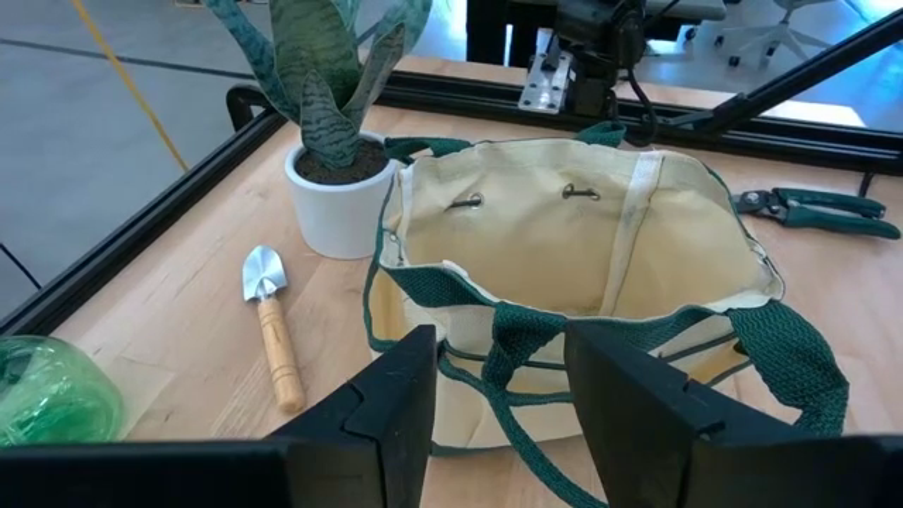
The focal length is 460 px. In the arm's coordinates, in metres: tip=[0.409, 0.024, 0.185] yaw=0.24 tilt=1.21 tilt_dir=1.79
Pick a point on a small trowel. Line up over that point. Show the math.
Small trowel: at (264, 281)
Where the gripper would land: below the picture
Offset right in the picture ~ -0.156 m
Offset up in the picture ~ 0.194 m
Picture right, in the arm's axes = (cos(yaw), sin(yaw)) = (cos(0.24), sin(0.24)) = (0.971, 0.238)
Picture up, in the arm's axes = (-sin(yaw), cos(yaw)) = (-0.238, 0.971)
Move = offset right * picture right + offset up * picture up = -0.156 * (0.971, 0.238) + 0.194 * (-0.238, 0.971) = (-0.198, 0.151) m
Goal = tip + move = (0.409, 0.024) + (-0.198, 0.151) = (0.211, 0.175) m
Length of the move = sqrt((-0.198)**2 + 0.151**2) = 0.249 m
Lined up before the move (within 0.02 m)? 0.249 >= 0.02, so no
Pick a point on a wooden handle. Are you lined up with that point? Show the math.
Wooden handle: at (277, 340)
Where the gripper would land: below the picture
Offset right in the picture ~ -0.129 m
Offset up in the picture ~ 0.133 m
Picture right, in the arm's axes = (cos(yaw), sin(yaw)) = (cos(0.24), sin(0.24)) = (0.971, 0.238)
Picture up, in the arm's axes = (-sin(yaw), cos(yaw)) = (-0.238, 0.971)
Move = offset right * picture right + offset up * picture up = -0.129 * (0.971, 0.238) + 0.133 * (-0.238, 0.971) = (-0.157, 0.098) m
Goal = tip + move = (0.409, 0.024) + (-0.157, 0.098) = (0.252, 0.122) m
Length of the move = sqrt((-0.157)**2 + 0.098**2) = 0.185 m
Lined up (within 0.02 m)? 0.185 >= 0.02, so no
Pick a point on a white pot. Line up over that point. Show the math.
White pot: at (336, 209)
Where the gripper would land: below the picture
Offset right in the picture ~ -0.098 m
Offset up in the picture ~ 0.222 m
Picture right, in the arm's axes = (cos(yaw), sin(yaw)) = (cos(0.24), sin(0.24)) = (0.971, 0.238)
Picture up, in the arm's axes = (-sin(yaw), cos(yaw)) = (-0.238, 0.971)
Move = offset right * picture right + offset up * picture up = -0.098 * (0.971, 0.238) + 0.222 * (-0.238, 0.971) = (-0.148, 0.192) m
Goal = tip + move = (0.409, 0.024) + (-0.148, 0.192) = (0.261, 0.216) m
Length of the move = sqrt((-0.148)**2 + 0.192**2) = 0.242 m
Lined up before the move (within 0.02 m)? 0.242 >= 0.02, so no
